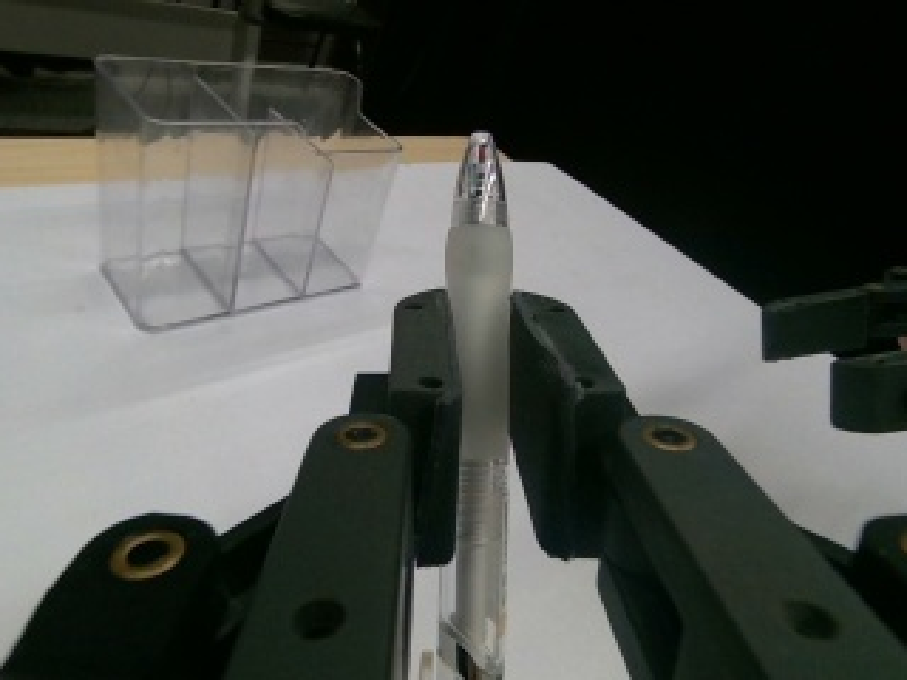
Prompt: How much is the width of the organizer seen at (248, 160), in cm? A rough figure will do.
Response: 13cm

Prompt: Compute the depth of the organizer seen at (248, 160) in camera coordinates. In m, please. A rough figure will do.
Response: 0.25m

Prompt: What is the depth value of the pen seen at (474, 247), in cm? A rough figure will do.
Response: 10cm

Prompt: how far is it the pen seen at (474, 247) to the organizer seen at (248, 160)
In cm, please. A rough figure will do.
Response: 18cm

